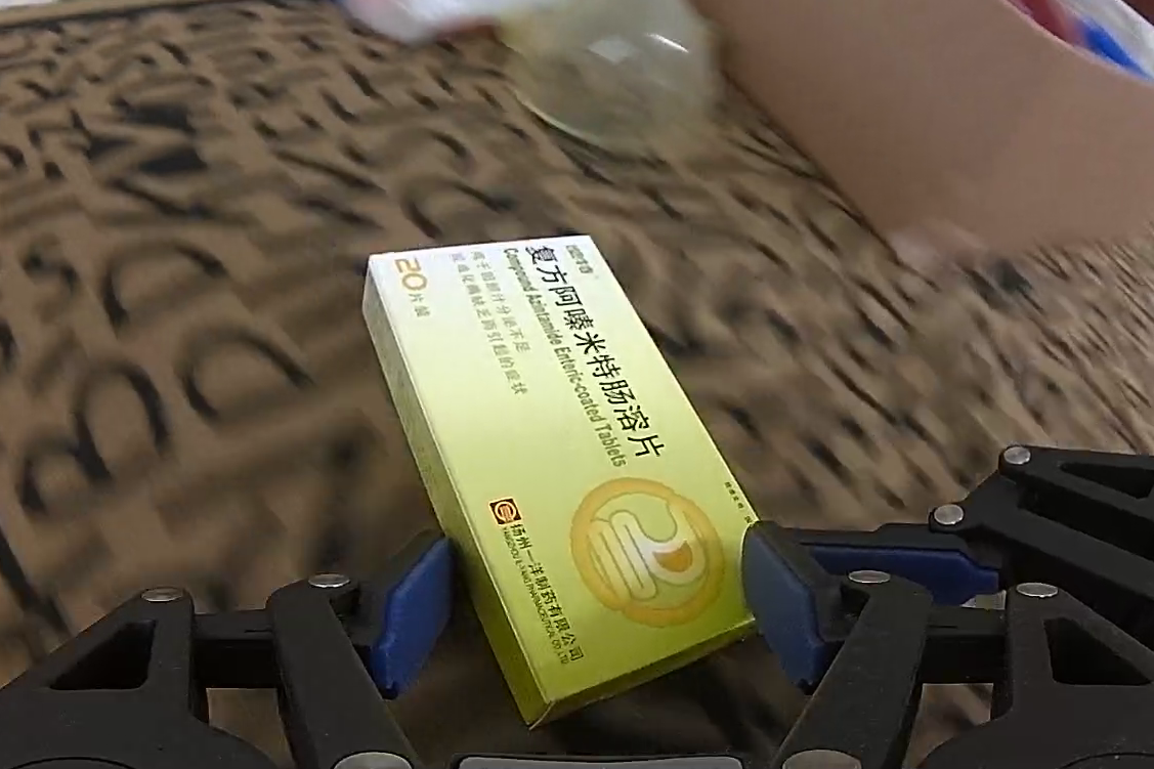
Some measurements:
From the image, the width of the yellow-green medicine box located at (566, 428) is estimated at 2.4 inches.
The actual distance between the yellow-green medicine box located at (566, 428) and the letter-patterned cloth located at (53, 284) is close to 6.1 inches.
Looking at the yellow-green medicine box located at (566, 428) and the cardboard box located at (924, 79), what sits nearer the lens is the yellow-green medicine box.
